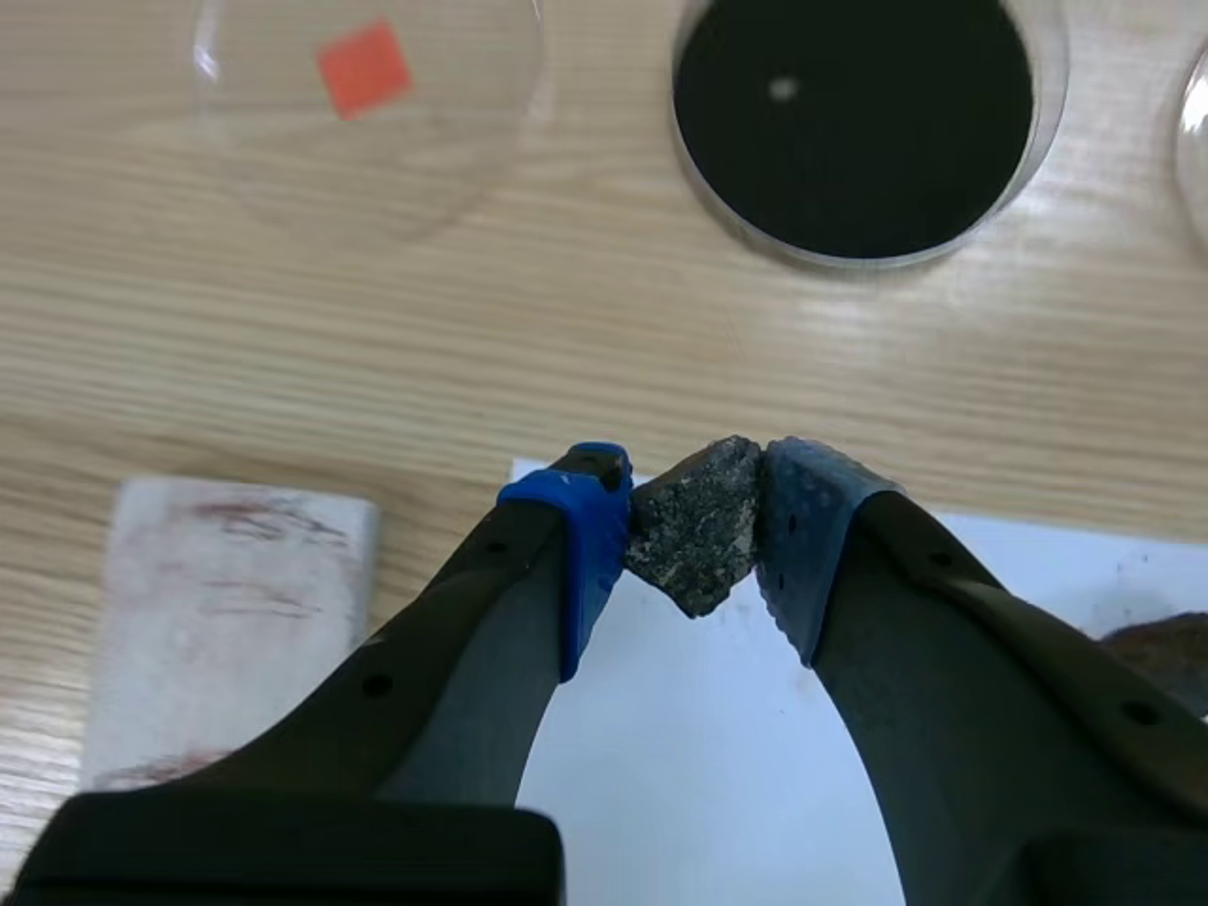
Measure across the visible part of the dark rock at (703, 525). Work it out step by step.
Real size ≈ 2.2 cm
Edge pixels: (631, 521), (754, 529)
Size in the image = √((754 − 631)² + (529 − 521)²) = 123 px
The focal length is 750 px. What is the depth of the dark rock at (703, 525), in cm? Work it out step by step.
Distance = focal length × real size / size in the image = 750 × 2.2 / 123 = 13.4 cm
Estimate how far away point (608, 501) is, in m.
0.124
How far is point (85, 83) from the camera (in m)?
0.195
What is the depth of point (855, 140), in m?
0.181
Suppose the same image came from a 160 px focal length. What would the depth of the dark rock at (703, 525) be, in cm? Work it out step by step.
Distance = focal length × real size / size in the image = 160 × 2.2 / 123 = 2.9 cm
